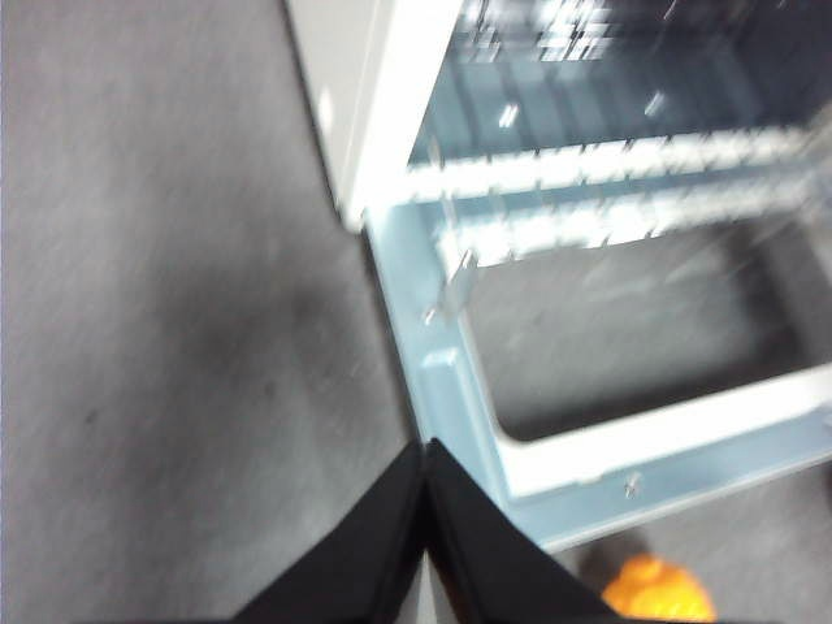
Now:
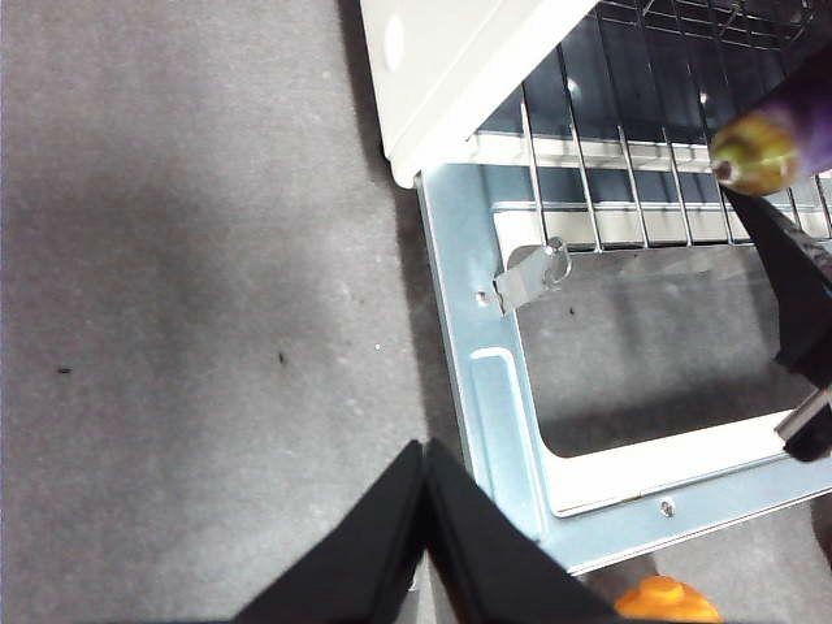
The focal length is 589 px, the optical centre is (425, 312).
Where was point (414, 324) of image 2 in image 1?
[385, 348]
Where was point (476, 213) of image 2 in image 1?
[418, 242]
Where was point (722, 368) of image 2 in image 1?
[706, 356]
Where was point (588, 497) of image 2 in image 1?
[547, 482]
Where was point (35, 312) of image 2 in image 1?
[66, 373]
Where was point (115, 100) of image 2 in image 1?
[120, 200]
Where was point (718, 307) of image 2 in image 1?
[696, 299]
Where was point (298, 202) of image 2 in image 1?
[275, 258]
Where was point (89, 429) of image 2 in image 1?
[111, 463]
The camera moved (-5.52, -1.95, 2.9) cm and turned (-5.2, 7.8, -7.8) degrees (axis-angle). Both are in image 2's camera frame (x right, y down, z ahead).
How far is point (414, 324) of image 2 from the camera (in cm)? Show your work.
Match in image 1: (385, 348)
Lens distortion: small
Without the rotation = (385, 348) rotated by (5.2, -7.8, 7.8) degrees = (302, 283)
Shift in x = 302 − 414 = -112 px
Pixels from centre = 302 − 425 = -123 px
Depth = (focal length × move right − pixels from centre × move ahead) ÷ shift = (589 × (-5.52) − (-123) × 2.9) ÷ (-112) = (-3251.28 − (-356.7)) ÷ (-112) = -2894.58 ÷ (-112) = 25.8 cm
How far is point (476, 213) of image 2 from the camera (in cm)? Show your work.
Match in image 1: (418, 242)
Lens distortion: small
Without the rotation = (418, 242) rotated by (5.2, -7.8, 7.8) degrees = (350, 180)
Shift in x = 350 − 476 = -126 px
Pixels from centre = 350 − 425 = -75 px
Depth = (focal length × move right − pixels from centre × move ahead) ÷ shift = (589 × (-5.52) − (-75) × 2.9) ÷ (-126) = (-3251.28 − (-217.5)) ÷ (-126) = -3033.78 ÷ (-126) = 24.1 cm
